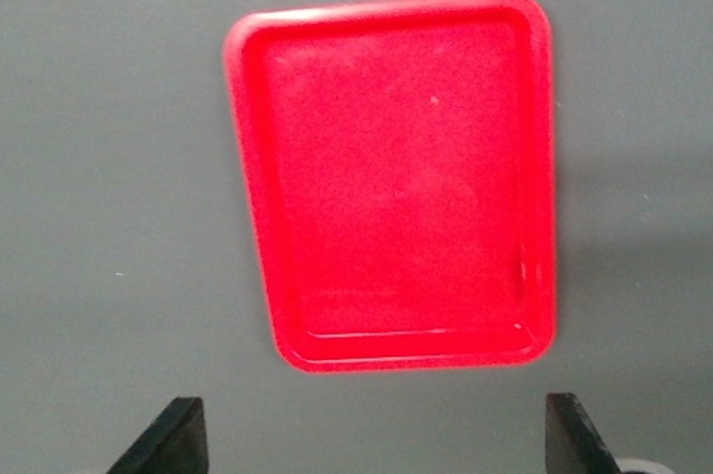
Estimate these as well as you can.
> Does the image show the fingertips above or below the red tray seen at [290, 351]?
below
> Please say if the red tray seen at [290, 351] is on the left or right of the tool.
left
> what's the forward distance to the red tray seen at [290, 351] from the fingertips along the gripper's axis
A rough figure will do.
0.39m
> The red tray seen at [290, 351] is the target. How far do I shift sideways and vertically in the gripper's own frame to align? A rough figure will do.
left by 0.11m and down by 0.11m
